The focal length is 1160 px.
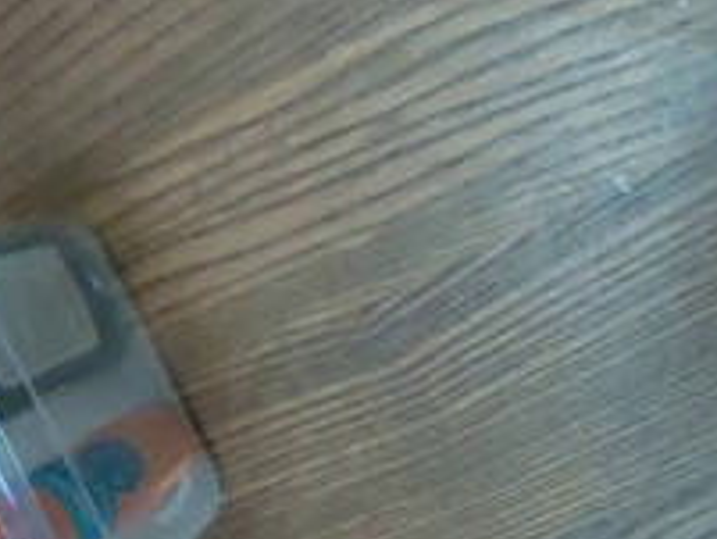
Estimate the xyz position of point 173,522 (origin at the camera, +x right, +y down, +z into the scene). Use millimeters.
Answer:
(-53, 76, 364)

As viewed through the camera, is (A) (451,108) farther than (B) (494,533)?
No

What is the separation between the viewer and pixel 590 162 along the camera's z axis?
333 mm

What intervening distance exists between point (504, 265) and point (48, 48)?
0.529 ft

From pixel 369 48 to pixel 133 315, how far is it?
0.392 ft

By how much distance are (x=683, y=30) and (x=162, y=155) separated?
6.59 inches

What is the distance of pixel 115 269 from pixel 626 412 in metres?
0.171

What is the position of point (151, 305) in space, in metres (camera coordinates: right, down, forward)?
(-0.064, 0.011, 0.393)

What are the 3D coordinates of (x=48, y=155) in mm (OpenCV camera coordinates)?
(-97, -37, 394)

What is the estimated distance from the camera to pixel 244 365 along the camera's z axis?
1.264 ft

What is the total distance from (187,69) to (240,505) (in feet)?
0.467

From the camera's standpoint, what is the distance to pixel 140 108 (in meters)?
0.380

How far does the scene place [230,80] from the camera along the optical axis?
36.8 centimetres

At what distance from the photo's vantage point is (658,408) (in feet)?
1.119

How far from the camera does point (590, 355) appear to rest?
345mm

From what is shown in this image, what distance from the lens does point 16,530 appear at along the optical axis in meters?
0.299

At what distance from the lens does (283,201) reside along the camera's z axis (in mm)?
369

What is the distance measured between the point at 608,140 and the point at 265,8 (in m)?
0.112

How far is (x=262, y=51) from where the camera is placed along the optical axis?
362mm
